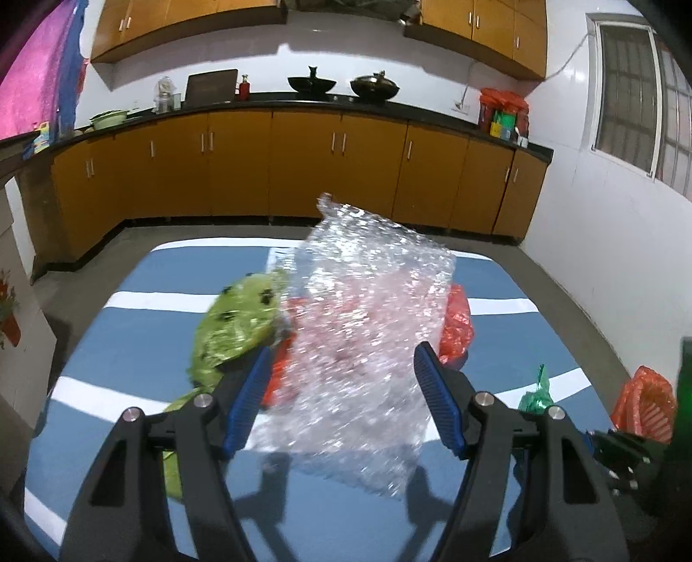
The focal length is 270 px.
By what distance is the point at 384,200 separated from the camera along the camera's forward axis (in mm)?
1525

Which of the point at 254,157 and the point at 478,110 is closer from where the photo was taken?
the point at 254,157

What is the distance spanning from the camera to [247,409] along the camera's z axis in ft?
0.251

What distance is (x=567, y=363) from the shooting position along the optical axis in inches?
8.28

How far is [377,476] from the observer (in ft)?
0.401

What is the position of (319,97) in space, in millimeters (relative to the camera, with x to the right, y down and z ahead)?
(-161, -1147, 1345)

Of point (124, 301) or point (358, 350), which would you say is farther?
point (124, 301)

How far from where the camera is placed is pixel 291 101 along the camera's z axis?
1139 millimetres

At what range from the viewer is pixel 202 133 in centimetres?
115.4

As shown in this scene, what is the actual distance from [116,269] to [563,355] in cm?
167.3

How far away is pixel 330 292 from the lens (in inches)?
6.83

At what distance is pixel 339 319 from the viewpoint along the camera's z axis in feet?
0.541

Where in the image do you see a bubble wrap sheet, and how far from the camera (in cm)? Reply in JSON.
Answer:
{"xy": [363, 328], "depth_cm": 16.2}

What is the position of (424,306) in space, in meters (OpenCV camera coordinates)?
(0.054, 0.016, 0.176)

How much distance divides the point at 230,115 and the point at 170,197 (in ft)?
2.077

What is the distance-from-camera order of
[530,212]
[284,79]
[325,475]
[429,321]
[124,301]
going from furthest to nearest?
[530,212] → [284,79] → [124,301] → [429,321] → [325,475]

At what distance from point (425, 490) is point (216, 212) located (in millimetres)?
1662

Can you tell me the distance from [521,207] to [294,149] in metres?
1.612
